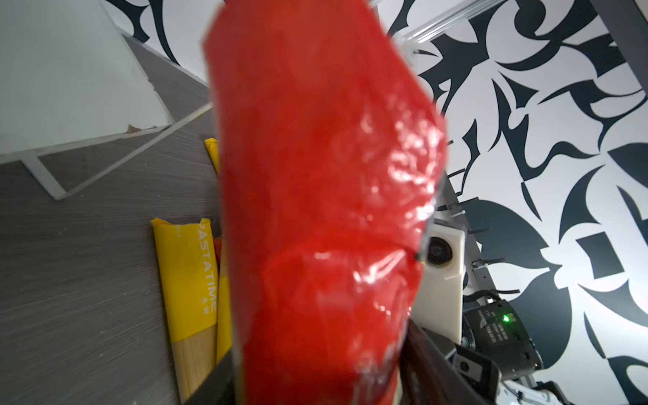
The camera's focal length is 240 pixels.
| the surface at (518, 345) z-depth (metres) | 0.203 |
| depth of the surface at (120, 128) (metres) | 0.169 |
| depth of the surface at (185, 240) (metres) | 0.346 |
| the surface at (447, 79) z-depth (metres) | 0.687 |
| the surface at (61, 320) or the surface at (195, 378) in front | surface at (61, 320) |
